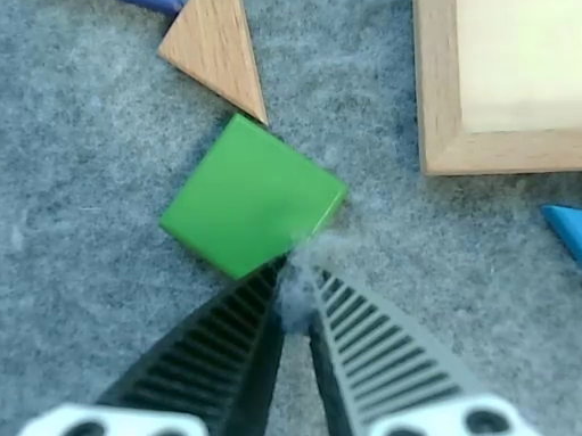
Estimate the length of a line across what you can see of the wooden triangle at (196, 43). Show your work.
True size ≈ 2.4 cm
Edge pixels: (158, 52), (249, 33)
Apparent size = sqrt((249 - 158)^2 + (52 - 33)^2) = 93 px
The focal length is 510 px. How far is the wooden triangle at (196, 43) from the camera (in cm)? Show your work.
Depth = focal length * true size / apparent size = 510 * 2.4 / 93 = 13.2 cm
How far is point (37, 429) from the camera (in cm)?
7.2
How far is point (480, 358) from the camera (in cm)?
13.2
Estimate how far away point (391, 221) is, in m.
0.14
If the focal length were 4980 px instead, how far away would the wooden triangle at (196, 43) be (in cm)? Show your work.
Depth = focal length * true size / apparent size = 4980 * 2.4 / 93 = 128.5 cm
